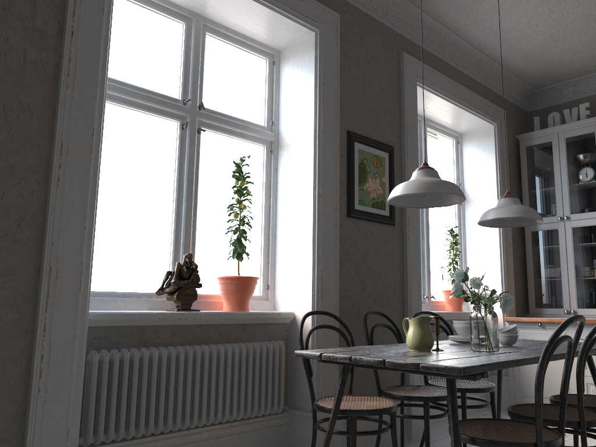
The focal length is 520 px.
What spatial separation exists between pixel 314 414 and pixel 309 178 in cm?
144

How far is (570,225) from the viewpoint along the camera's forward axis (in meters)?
4.99

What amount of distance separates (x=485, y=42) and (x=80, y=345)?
411 centimetres

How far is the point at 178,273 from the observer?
286 cm

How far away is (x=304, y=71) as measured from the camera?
3.52 m

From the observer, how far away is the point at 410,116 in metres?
4.13

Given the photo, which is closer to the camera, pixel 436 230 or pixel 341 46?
pixel 341 46

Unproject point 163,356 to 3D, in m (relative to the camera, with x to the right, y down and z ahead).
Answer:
(-0.79, 0.67, 2.59)

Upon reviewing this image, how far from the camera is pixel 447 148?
12184 mm

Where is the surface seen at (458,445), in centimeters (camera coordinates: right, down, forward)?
(53, 84, 196)

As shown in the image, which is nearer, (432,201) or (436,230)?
(432,201)

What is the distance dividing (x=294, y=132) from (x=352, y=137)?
412mm

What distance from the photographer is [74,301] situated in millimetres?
2191

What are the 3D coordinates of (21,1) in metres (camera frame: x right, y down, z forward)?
(-1.27, -0.95, 2.20)

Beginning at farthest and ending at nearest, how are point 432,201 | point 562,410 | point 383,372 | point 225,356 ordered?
point 383,372 → point 225,356 → point 432,201 → point 562,410

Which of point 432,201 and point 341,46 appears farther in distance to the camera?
point 341,46

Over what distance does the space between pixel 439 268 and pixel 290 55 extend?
8.53 meters

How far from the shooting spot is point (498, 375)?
11.7 ft

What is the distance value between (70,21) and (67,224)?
0.92 meters

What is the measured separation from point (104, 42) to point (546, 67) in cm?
429

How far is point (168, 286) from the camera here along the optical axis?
2823 mm

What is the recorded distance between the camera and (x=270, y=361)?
306 centimetres

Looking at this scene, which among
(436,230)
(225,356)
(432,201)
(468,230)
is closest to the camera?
(432,201)
